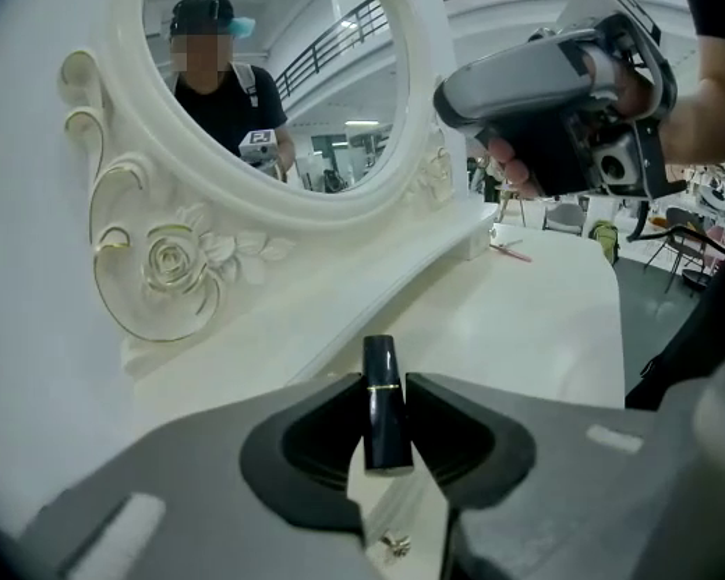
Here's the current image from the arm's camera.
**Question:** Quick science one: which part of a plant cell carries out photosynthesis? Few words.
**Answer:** The chloroplasts

**Question:** What's the range from the camera to pixel x=187, y=257 (centimetres)? Leave out the unit.
**Answer:** 16.7

**Question:** How far does pixel x=434, y=219 lie from the point of view of this shot (centimetres)? Leave out the unit.
**Answer:** 42.4

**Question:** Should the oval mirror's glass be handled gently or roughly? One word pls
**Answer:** Gently

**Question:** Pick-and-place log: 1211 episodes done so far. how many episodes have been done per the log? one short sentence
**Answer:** 1211 episodes have been done so far.

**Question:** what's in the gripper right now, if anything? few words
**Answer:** A small dark tube with a gold band

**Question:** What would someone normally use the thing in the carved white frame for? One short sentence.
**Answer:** It's a mirror, used for looking at your reflection.

**Question:** Pixel x=342, y=290 or the dark lipstick tube located at x=382, y=403, farther from camera?
**Answer:** pixel x=342, y=290

